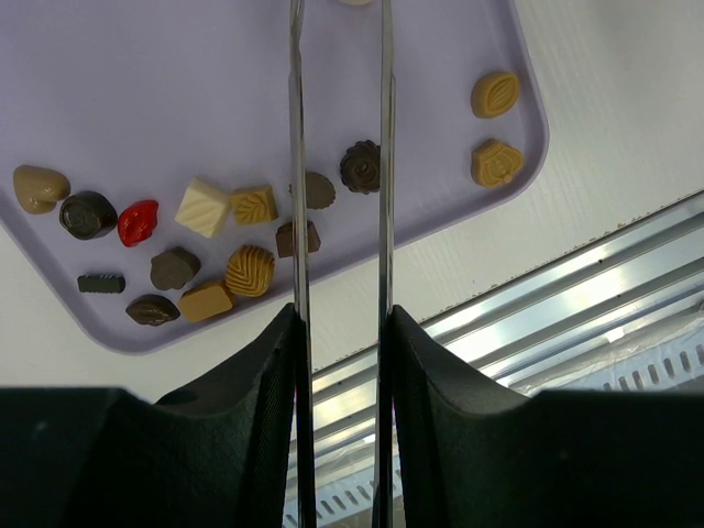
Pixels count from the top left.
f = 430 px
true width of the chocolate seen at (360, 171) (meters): 0.02
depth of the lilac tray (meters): 0.24
